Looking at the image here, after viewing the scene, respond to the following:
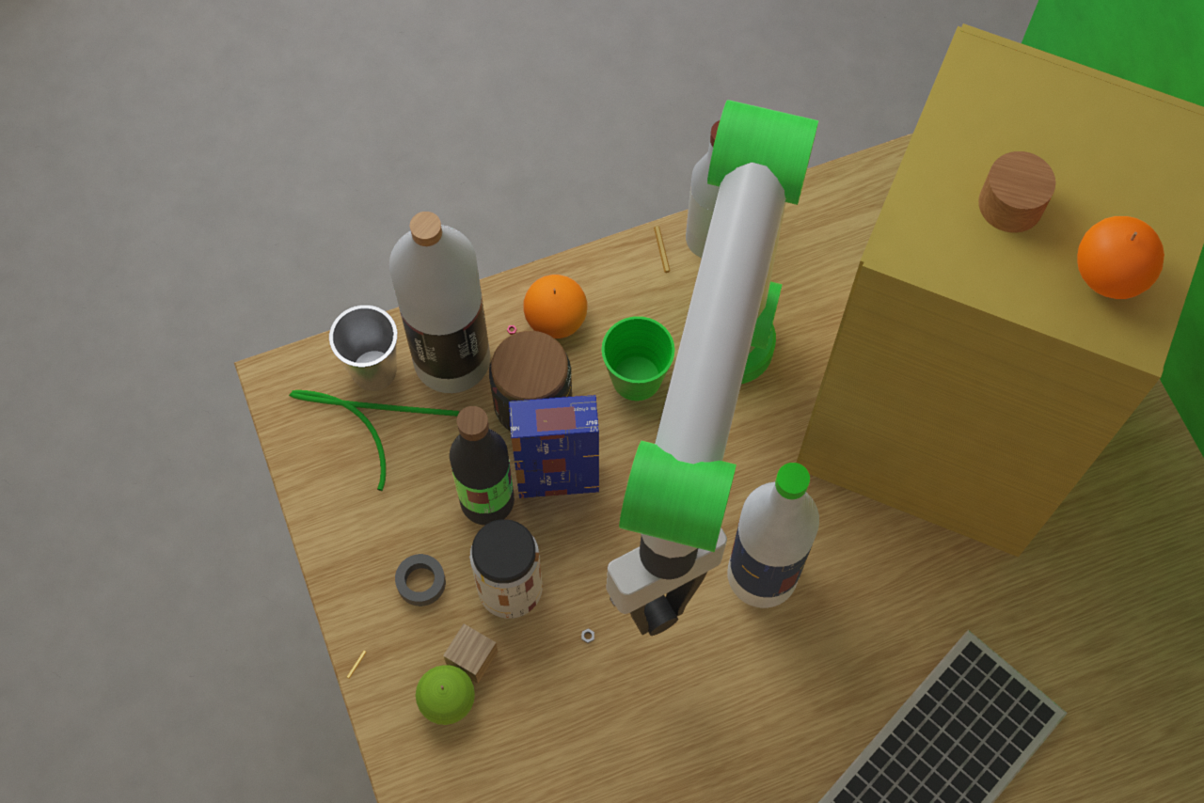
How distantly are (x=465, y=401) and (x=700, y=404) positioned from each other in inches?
23.31

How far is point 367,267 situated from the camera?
9.123 feet

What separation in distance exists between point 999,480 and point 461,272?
57.1cm

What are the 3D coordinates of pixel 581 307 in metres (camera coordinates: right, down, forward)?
(-0.023, -0.105, 1.836)

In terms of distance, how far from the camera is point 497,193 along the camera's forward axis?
9.308 feet

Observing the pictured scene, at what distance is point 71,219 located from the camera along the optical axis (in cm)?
281.5

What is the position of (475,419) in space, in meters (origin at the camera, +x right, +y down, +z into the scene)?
(-0.122, 0.018, 1.589)

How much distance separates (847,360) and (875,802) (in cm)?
46.4

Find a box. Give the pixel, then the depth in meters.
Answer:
(555, 446), 1.665 meters

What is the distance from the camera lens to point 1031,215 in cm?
135.6

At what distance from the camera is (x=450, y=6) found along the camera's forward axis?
2.987 metres

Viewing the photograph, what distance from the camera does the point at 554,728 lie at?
5.593ft

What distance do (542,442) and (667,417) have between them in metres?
0.359

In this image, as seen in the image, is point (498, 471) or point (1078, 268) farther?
point (498, 471)

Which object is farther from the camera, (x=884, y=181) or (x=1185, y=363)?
(x=884, y=181)

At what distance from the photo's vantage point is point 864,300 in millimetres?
1417

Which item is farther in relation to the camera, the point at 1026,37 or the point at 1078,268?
the point at 1026,37

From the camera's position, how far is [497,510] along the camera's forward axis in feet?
5.752
